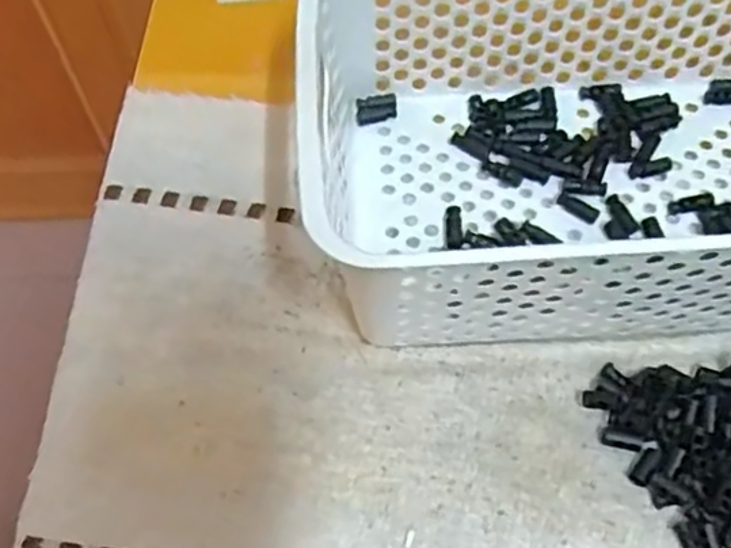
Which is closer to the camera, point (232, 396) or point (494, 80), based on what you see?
point (232, 396)

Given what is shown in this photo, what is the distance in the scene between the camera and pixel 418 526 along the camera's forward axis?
0.364 m

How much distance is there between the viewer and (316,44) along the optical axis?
1.198 feet

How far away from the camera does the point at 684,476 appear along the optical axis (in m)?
0.364

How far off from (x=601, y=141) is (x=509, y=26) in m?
0.087

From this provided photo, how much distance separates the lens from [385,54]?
1.519 ft

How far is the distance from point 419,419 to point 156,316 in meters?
0.151

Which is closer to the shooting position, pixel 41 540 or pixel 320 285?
pixel 41 540

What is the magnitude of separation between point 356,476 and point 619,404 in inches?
5.25

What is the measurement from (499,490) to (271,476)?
109mm

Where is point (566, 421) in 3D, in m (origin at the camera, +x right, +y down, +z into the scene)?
(0.099, 0.073, 0.385)

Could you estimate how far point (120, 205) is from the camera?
17.72 inches

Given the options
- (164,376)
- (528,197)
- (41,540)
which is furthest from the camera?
(528,197)

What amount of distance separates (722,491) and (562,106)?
24.5cm

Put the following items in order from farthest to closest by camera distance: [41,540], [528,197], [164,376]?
1. [528,197]
2. [164,376]
3. [41,540]

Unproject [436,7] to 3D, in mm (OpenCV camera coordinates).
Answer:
(40, -150, 437)

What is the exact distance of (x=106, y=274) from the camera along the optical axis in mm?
429

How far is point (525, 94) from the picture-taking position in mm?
483

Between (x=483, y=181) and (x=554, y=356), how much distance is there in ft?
0.382

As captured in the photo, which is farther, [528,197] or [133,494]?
[528,197]

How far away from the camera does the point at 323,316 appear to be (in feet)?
1.366

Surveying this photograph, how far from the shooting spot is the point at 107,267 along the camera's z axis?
43.1cm

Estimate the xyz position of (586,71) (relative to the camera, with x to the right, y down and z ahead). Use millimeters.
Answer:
(136, -125, 479)
